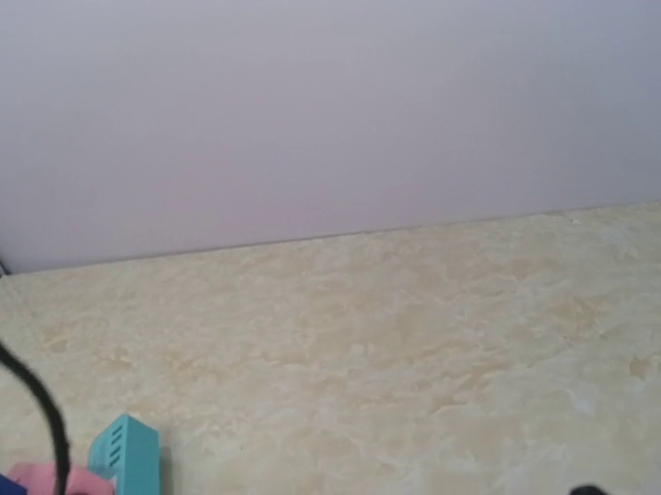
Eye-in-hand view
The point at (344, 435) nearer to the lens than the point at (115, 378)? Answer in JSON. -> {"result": true}
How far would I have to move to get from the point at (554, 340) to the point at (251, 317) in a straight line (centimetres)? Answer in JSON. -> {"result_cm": 28.8}
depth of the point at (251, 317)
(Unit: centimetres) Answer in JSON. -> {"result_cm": 52.4}
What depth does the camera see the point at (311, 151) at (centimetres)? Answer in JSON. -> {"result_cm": 57.6}
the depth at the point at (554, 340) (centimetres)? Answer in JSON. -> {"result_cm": 37.9}
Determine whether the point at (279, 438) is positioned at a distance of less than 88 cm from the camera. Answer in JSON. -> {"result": true}
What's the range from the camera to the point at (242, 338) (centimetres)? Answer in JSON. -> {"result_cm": 49.6}
